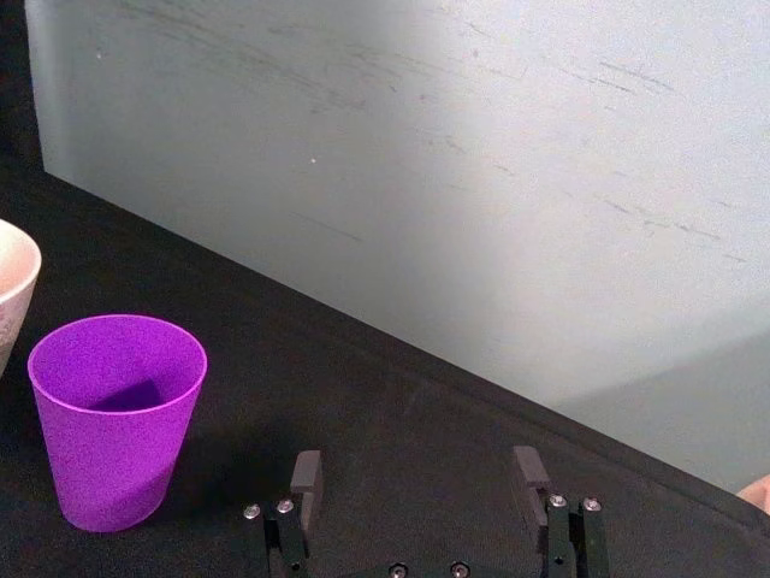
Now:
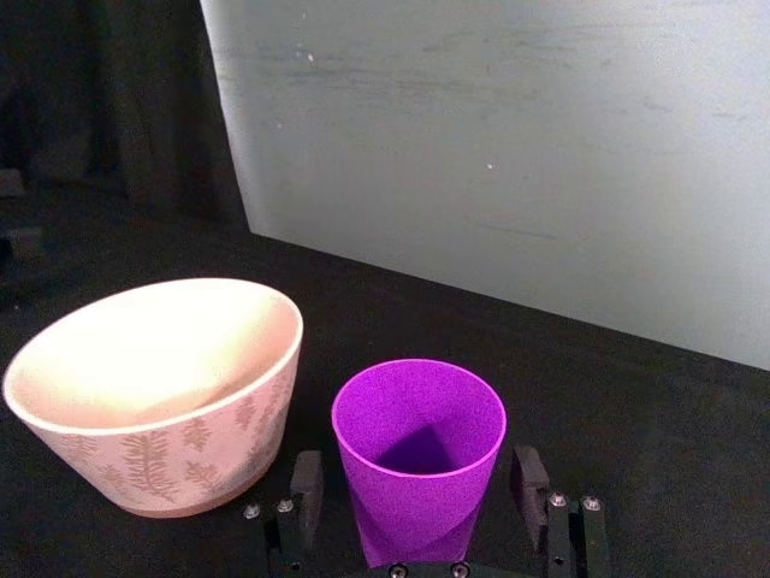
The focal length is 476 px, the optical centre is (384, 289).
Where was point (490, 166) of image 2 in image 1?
[313, 160]
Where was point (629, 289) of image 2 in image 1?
[412, 297]
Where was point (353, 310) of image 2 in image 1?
[127, 269]
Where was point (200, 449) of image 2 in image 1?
out of view
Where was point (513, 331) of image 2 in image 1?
[282, 314]
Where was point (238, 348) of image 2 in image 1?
out of view
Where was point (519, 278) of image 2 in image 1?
[322, 271]
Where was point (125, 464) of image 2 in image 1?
out of view
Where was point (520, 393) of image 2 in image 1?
[269, 369]
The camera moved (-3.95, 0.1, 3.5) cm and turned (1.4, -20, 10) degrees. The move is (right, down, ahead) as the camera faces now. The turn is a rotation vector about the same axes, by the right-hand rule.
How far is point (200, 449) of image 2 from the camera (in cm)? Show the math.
In image 1: out of view, so can't triangulate
Depth ≈ 19.5 cm
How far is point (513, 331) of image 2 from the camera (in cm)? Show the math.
In image 1: (282, 314)
Lens distortion: small
Without the rotation = (282, 314) rotated by (-1.4, 20, -10) degrees = (456, 328)
Shift in x = 456 − 513 = -57 px
Pixels from centre = 456 − 384 = 72 px
Depth = (focal length × move right − pixels from centre × move ahead) / shift = (476 × (-3.95) − 72 × 3.5) / (-57) = (-1880.2 − 252) / (-57) = -2132.2 / (-57) = 37.4 cm
